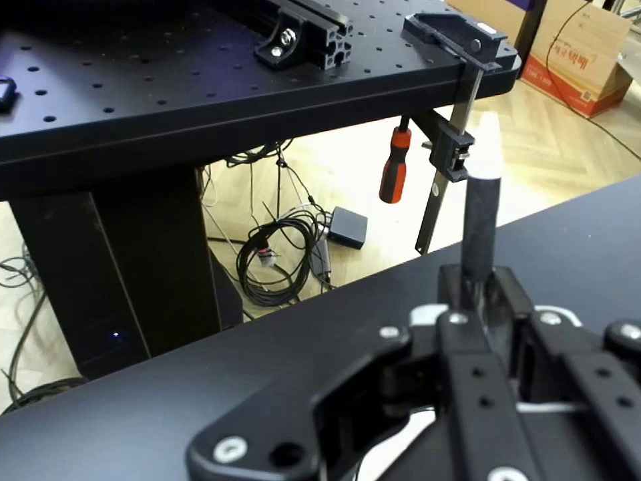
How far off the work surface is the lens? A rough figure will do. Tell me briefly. The camera is 34cm above the work surface.
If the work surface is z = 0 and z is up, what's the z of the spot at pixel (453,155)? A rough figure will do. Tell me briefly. Relative to the work surface, the height of the spot at pixel (453,155) is 8cm.
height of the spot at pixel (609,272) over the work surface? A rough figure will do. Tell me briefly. Relative to the work surface, the height of the spot at pixel (609,272) is 0cm.
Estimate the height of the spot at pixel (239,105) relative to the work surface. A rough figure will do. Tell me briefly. Relative to the work surface, the height of the spot at pixel (239,105) is 16cm.
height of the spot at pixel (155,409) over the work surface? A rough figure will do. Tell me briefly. Relative to the work surface, the height of the spot at pixel (155,409) is 0cm.
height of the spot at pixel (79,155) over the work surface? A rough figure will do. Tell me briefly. The spot at pixel (79,155) is 14cm above the work surface.
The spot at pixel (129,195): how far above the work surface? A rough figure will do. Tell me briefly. The spot at pixel (129,195) is 6cm above the work surface.
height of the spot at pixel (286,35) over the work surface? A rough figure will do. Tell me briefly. Relative to the work surface, the height of the spot at pixel (286,35) is 18cm.
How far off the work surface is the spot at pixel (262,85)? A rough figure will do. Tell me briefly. The spot at pixel (262,85) is 16cm above the work surface.
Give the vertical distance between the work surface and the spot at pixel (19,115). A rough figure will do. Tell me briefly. Measured up from the work surface, the spot at pixel (19,115) is at 16cm.
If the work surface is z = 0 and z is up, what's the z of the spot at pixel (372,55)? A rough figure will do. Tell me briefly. The spot at pixel (372,55) is 16cm above the work surface.
